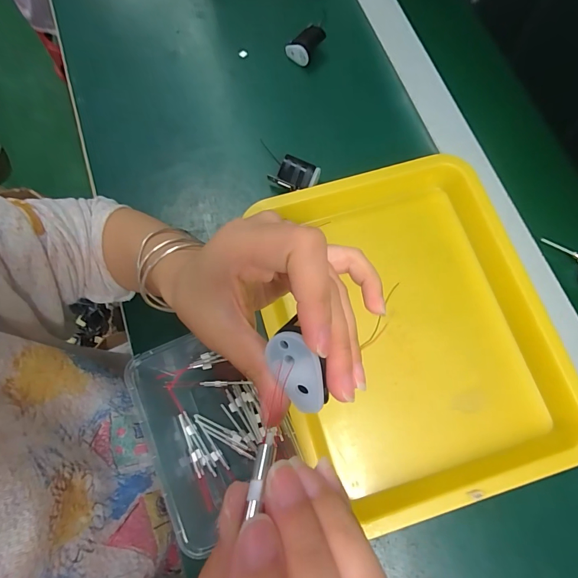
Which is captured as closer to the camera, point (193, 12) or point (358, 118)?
point (358, 118)

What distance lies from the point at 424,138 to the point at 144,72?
1.194 feet

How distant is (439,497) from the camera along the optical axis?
0.27m

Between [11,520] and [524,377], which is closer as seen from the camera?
[11,520]

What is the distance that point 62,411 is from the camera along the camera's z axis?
265 millimetres

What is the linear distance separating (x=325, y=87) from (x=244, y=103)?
10.3cm

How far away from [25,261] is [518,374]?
0.43 metres

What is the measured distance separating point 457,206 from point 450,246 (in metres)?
0.04

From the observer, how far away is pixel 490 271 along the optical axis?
0.37 meters

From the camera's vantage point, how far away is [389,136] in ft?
1.43

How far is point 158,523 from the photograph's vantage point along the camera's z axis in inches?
11.38

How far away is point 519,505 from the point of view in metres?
0.30

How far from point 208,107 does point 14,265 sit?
31.5 centimetres

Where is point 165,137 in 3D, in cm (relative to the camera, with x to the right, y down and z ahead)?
(-14.5, -17.7, 45.1)

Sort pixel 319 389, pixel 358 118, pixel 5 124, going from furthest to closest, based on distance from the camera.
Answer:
pixel 5 124
pixel 358 118
pixel 319 389

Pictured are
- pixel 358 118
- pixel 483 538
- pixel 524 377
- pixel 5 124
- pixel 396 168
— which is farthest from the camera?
pixel 5 124

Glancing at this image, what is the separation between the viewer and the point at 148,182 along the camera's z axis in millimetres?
433

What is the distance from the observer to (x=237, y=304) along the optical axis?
6.03 inches

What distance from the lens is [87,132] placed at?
17.86 inches

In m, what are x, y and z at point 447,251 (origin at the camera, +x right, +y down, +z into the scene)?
(0.178, -0.039, 0.380)

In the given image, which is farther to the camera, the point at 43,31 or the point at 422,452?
the point at 43,31

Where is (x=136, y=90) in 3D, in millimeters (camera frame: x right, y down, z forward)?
(-188, -245, 482)

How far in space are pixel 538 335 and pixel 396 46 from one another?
408 millimetres
